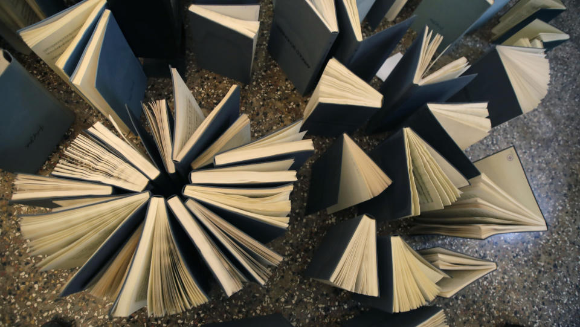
viewer distance to the book page at (184, 112) = 24 inches
the book page at (184, 112) / the black book cover at (105, 252) distance = 9 inches
closest between the surface at (502, 280) and the surface at (237, 15) = the surface at (237, 15)
the surface at (502, 280) / the surface at (237, 15) distance = 31 inches
camera-to-black book cover at (105, 252) distance = 21 inches
straight-line distance the surface at (439, 188) to the surface at (2, 158) = 28 inches
range to the surface at (439, 188) = 27 inches
